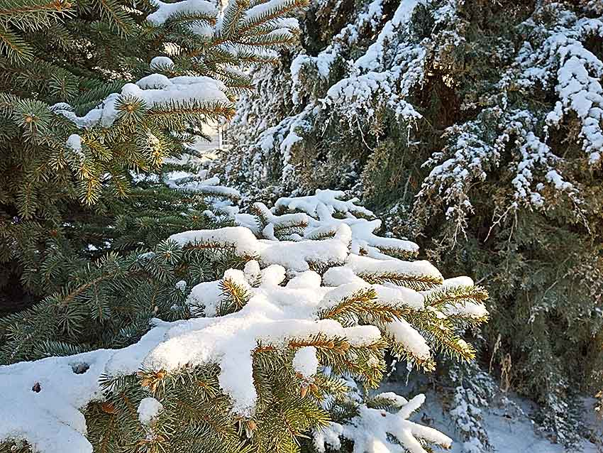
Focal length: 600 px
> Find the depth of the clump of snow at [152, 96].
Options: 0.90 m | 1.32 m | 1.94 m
1.32 m
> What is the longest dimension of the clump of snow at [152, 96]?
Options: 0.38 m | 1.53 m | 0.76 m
0.38 m
